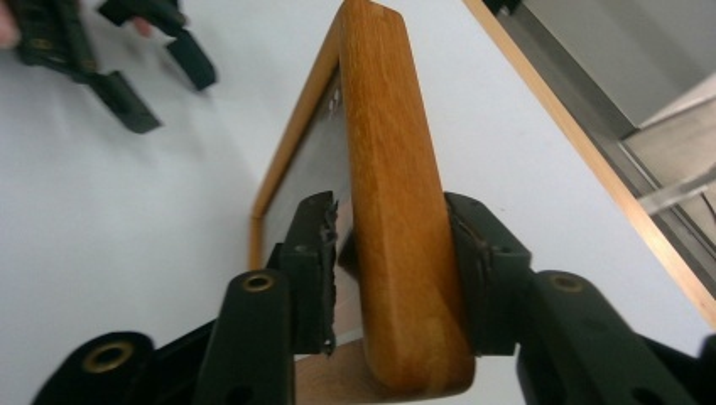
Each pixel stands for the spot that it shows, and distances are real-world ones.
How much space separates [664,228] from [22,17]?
1.848 meters

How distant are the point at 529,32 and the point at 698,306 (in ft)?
5.537

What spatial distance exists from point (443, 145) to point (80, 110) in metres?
0.284

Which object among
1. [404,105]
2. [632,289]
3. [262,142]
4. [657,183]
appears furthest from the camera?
[657,183]

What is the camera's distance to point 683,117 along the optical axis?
69.47 inches

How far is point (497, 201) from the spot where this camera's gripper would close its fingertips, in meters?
0.237

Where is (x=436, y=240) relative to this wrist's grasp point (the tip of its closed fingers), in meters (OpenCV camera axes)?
(0.010, 0.003, -0.025)

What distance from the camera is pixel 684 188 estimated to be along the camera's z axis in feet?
4.673

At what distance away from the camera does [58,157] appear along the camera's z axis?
238 millimetres

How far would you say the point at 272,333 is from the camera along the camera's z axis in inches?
2.26

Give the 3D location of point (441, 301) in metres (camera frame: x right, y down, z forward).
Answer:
(0.018, 0.022, 0.080)

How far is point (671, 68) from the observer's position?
1342mm

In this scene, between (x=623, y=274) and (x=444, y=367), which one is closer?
(x=444, y=367)

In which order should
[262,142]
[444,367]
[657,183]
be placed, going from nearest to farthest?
[444,367] < [262,142] < [657,183]

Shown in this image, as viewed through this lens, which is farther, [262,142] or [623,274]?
[623,274]

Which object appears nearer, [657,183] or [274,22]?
[274,22]

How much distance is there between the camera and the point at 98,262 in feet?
0.712

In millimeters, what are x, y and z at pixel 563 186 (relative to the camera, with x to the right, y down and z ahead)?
(198, -15, 351)

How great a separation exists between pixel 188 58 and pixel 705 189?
210.2 centimetres

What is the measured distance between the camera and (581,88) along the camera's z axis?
5.213 feet

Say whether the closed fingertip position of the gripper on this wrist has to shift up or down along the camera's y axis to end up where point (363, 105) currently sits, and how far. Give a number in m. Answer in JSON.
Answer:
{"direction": "up", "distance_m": 0.034}

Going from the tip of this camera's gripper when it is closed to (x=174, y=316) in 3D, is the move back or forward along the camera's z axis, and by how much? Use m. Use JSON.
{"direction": "forward", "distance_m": 0.103}

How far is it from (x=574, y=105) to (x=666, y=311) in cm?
153.8

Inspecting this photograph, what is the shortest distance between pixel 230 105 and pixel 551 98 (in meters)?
0.367

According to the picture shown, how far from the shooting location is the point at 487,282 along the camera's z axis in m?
0.075

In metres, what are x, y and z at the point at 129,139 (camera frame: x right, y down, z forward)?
(-0.161, -0.044, 0.257)

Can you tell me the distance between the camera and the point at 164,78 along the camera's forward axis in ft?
0.941
